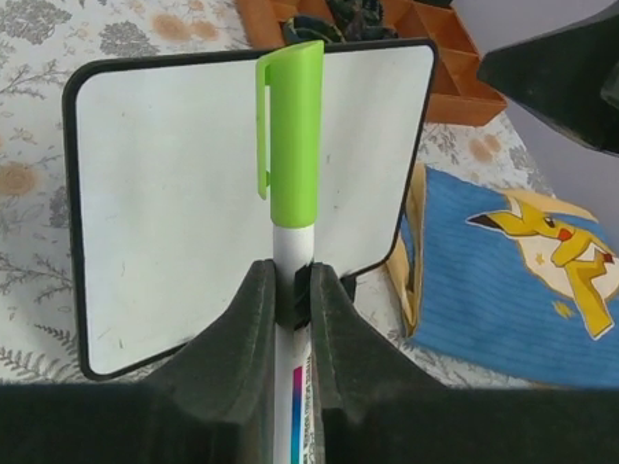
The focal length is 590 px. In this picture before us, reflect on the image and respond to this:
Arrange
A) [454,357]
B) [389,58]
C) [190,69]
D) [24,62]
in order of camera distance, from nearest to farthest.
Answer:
1. [190,69]
2. [389,58]
3. [24,62]
4. [454,357]

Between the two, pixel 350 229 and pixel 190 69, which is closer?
pixel 190 69

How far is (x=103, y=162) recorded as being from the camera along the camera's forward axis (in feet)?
1.03

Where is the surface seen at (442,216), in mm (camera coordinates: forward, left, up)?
(650, -146, 18)

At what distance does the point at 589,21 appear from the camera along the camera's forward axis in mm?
262

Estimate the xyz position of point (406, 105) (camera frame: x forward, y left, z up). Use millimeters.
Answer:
(468, -78, 102)

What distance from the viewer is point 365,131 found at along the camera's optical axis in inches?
17.68

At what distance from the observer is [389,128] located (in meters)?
0.47

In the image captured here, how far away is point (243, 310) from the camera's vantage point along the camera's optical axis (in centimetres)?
10.8

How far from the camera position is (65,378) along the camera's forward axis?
1.304 ft

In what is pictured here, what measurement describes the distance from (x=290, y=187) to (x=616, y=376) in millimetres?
679

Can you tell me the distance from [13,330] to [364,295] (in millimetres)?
301

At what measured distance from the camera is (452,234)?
0.64 meters

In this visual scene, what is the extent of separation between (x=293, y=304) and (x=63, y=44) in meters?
0.49

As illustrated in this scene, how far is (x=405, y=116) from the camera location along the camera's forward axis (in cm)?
47.5

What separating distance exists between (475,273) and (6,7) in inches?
20.55

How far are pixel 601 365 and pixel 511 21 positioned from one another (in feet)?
1.78

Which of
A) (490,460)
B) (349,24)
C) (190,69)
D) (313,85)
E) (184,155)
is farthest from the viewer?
(349,24)

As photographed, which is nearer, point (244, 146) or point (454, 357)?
point (244, 146)

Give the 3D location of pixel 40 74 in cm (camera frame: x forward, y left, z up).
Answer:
(49.9, 23.2, 13.6)

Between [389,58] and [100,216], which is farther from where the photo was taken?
[389,58]

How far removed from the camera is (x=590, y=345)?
68.6cm

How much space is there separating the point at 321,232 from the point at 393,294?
14.6 cm
